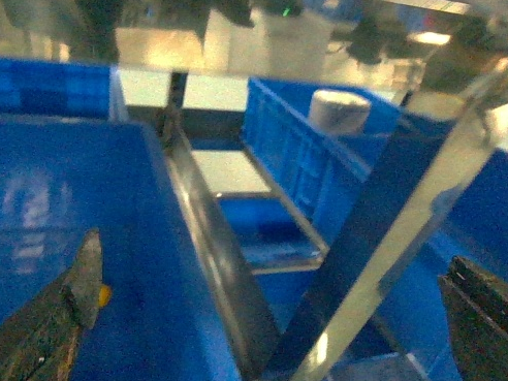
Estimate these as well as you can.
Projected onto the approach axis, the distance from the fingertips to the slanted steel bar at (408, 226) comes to 13.1cm.
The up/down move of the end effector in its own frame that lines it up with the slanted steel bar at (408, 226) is 8.3cm down.
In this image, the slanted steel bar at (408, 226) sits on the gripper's right.
